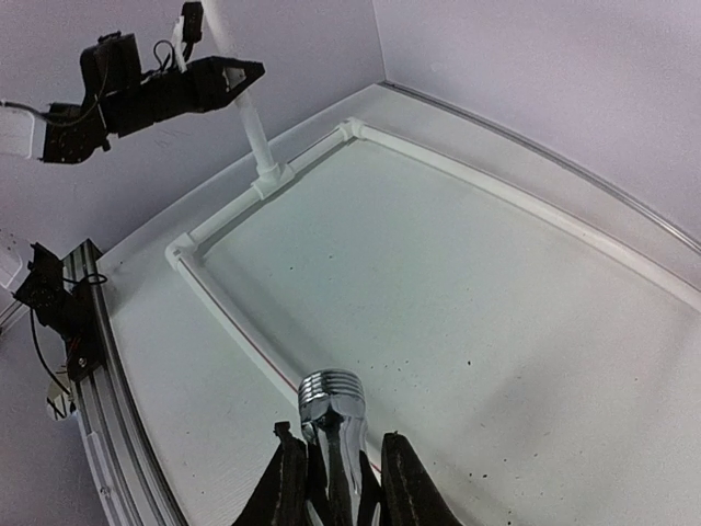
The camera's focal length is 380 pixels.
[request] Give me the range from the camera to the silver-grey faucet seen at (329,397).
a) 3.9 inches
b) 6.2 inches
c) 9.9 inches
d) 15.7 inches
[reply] a)
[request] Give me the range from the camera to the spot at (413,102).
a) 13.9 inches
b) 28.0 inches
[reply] b)
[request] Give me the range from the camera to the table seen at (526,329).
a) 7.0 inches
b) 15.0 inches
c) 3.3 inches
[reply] b)
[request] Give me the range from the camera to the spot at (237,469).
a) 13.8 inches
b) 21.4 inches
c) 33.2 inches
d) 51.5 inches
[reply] a)
